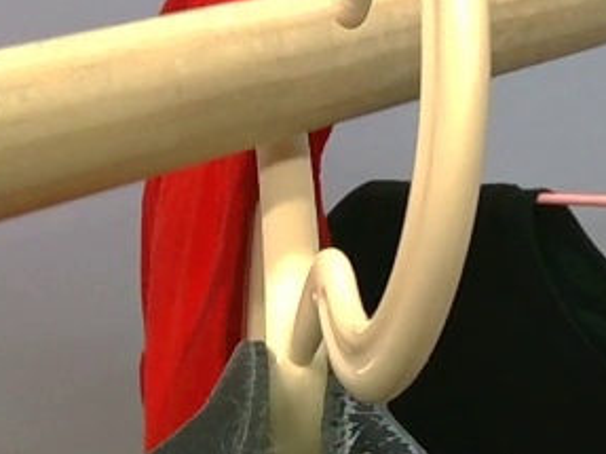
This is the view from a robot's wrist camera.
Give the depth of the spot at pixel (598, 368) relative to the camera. 0.36 metres from the camera.
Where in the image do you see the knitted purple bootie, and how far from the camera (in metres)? I don't see any knitted purple bootie in this image.
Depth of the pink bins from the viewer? No pink bins in view, so I can't say.
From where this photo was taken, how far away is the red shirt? Estimated at 0.18 metres.
